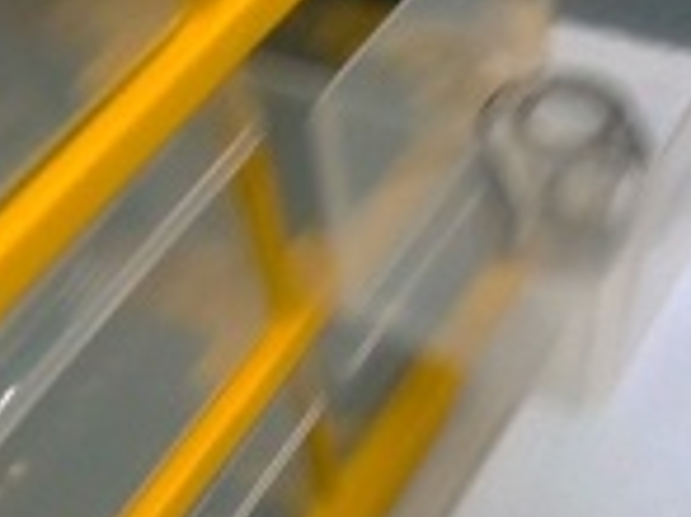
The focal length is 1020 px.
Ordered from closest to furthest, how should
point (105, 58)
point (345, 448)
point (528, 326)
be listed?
point (105, 58) → point (528, 326) → point (345, 448)

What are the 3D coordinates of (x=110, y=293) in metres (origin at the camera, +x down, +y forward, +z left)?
(0.007, 0.197, 0.047)

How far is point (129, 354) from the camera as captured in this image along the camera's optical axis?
226 millimetres

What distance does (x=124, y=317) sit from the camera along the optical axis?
8.68 inches

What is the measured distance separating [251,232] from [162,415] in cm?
5.0

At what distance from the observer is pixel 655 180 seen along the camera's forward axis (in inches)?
7.55

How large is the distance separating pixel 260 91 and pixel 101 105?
39mm

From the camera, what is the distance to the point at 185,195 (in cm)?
21.2

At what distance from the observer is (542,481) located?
0.37 meters

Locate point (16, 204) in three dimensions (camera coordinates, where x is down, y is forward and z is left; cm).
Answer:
(-1.0, 18.0, 6.0)

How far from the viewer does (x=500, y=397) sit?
1.292 feet

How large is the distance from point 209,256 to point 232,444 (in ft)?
0.17

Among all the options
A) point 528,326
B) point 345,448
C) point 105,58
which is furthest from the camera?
point 345,448

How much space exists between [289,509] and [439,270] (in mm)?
116

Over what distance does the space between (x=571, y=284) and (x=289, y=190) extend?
0.07m

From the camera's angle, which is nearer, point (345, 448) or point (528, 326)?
point (528, 326)

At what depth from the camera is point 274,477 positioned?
302 millimetres

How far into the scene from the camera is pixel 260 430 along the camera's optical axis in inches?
10.58

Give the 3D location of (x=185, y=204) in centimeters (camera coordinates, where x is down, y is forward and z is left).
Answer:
(-1.1, 21.2, 3.4)

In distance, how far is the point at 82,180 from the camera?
0.617ft

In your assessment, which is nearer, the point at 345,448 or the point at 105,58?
the point at 105,58

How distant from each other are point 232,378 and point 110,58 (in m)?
0.10
